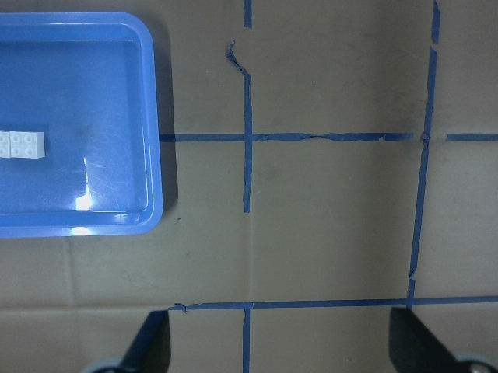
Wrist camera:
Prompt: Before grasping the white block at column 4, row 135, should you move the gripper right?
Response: no

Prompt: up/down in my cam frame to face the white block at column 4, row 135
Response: up

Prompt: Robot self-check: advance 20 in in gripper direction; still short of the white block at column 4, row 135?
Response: no

